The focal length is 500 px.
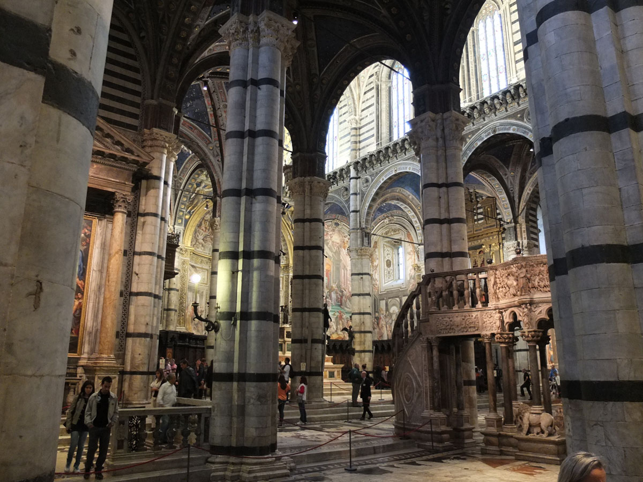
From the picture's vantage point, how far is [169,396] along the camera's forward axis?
27.7 ft

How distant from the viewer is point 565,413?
4.66 m

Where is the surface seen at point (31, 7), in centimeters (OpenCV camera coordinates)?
(-133, -108, 231)

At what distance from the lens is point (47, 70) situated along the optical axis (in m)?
2.43

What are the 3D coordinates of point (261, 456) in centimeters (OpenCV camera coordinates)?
(-91, 329, 767)

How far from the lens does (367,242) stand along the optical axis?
24266 mm

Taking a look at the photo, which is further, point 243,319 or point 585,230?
point 243,319

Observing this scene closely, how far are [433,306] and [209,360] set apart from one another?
1112 centimetres

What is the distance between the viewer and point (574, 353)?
4617 mm

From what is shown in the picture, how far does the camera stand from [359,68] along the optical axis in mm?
15883

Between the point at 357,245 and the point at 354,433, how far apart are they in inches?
547

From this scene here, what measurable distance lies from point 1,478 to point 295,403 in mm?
13439

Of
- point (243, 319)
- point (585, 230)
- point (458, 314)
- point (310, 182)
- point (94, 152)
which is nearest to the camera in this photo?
point (585, 230)

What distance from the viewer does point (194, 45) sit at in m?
14.6

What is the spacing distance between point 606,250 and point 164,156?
12052 mm

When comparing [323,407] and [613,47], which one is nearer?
[613,47]

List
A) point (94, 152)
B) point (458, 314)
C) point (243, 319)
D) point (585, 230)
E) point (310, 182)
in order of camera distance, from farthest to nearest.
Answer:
point (310, 182) > point (94, 152) > point (458, 314) > point (243, 319) > point (585, 230)

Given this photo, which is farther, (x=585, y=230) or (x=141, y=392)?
(x=141, y=392)

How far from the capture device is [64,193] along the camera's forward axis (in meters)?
2.43

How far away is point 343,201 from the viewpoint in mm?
26281

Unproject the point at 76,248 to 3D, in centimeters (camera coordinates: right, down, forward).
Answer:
(-122, 4, 249)

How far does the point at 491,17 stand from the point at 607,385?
21765 millimetres

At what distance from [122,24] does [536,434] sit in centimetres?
1390
